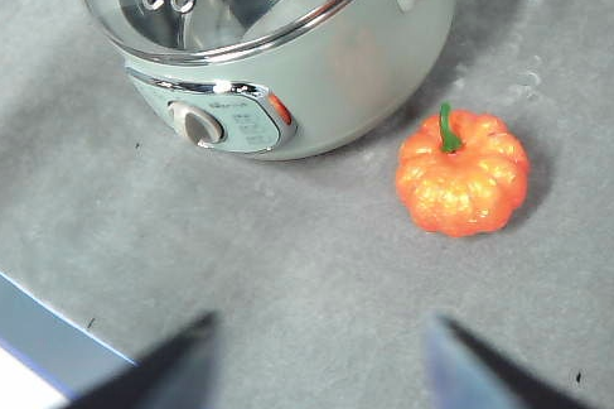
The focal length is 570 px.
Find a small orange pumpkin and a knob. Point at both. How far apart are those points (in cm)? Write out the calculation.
Small orange pumpkin: at (462, 173), depth: about 34.1 cm
Knob: at (193, 123), depth: about 37.4 cm
Difference in the image plane: about 17.2 cm
Depth difference = 37.4 - 34.1 = 3.3 cm
Total distance = sqrt(difference in the image plane^2 + depth difference^2) = sqrt(17.2^2 + 3.3^2) = 17.5 cm
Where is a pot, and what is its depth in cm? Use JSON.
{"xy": [271, 33], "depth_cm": 31.4}
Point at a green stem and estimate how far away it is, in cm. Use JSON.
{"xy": [450, 142], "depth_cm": 34.7}
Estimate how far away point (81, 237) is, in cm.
48.2
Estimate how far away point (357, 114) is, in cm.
38.6
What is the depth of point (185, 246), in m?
0.446
